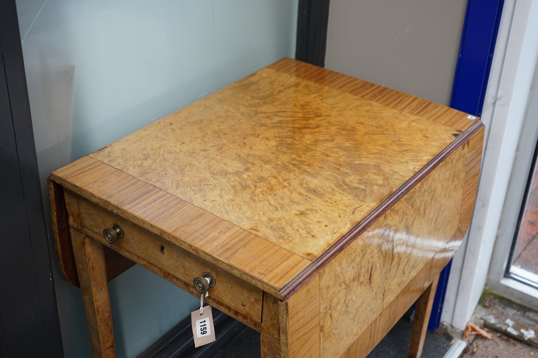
The auction lot tag lies at roughly 4.9 feet from the camera.
The camera sees the table frieze drawer at a depth of 4.9 feet.
Lengthwise, the auction lot tag comes in at around 0.2 feet.
